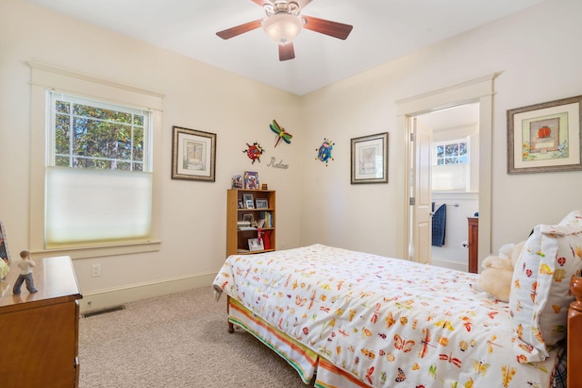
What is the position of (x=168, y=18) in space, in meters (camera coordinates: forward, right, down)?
(2.61, -1.13, -1.62)

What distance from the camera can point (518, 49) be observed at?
2482 millimetres

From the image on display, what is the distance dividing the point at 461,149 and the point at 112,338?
529 cm

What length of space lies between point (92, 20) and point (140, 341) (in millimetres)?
2875

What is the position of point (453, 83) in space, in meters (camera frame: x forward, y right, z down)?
(2.87, 1.64, -1.11)

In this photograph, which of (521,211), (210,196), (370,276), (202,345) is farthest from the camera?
(210,196)

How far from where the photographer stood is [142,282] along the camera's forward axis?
9.84 feet

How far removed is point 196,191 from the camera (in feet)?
11.2

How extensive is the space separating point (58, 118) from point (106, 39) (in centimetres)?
92

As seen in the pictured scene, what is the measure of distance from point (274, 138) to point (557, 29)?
3.08 metres

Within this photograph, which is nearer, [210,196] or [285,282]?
[285,282]

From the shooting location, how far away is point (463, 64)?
2805mm

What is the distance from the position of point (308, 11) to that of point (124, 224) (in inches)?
106

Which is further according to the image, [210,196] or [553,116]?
[210,196]

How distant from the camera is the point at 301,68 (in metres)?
3.59

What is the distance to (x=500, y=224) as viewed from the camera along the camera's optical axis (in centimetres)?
257

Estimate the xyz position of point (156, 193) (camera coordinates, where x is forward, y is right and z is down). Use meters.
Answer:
(3.08, -1.47, -0.01)

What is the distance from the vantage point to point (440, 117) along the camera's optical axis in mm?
4344

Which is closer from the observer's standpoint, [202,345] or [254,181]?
[202,345]

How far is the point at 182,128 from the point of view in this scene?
10.8 ft

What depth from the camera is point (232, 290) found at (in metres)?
2.16

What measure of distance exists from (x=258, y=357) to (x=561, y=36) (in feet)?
11.1

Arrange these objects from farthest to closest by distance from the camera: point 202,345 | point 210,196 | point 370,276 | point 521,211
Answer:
point 210,196
point 521,211
point 202,345
point 370,276
